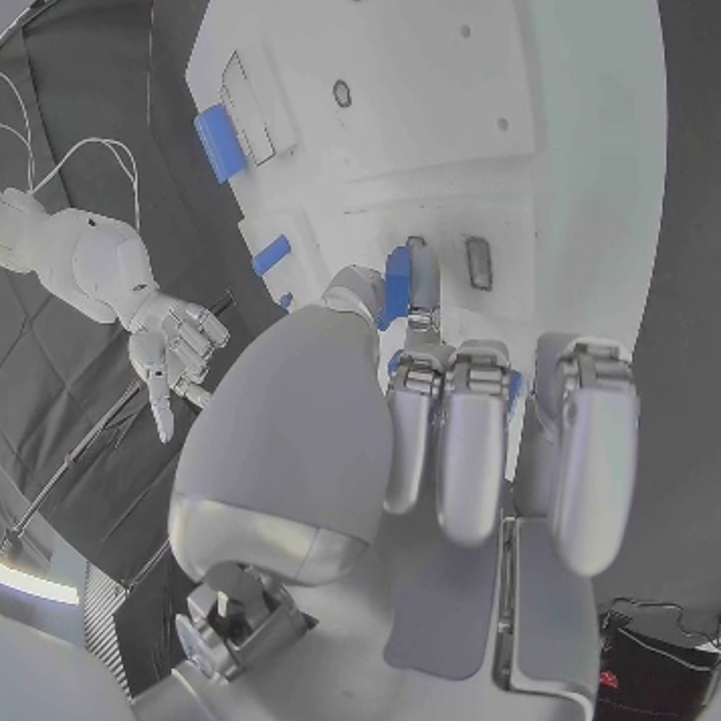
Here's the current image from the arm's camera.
Quick one: point (352, 235) or point (316, 273), which is farther out from the camera?

point (316, 273)

What is the true 3D distance from point (352, 235) to point (481, 79)?

approximately 11.4 cm

Report the depth value at point (162, 509).

approximately 97.2 cm

Would you say point (275, 148) or point (481, 79) is farther from the camera?

point (275, 148)

What is the depth value of point (215, 35)?

approximately 14.7 cm

How far apart, point to point, are point (447, 75) and point (215, 35)?

approximately 22.0 cm

